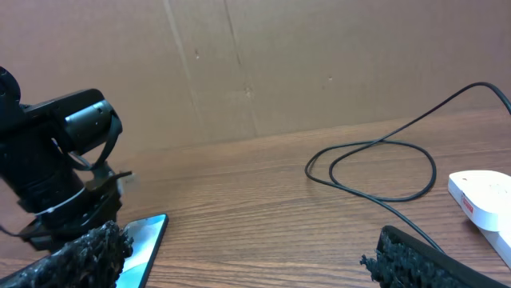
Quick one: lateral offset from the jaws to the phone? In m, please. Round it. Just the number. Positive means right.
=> -0.17
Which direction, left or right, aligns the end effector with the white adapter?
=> right
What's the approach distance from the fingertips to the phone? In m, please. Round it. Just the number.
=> 0.24
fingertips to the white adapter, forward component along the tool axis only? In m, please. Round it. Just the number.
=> 0.17
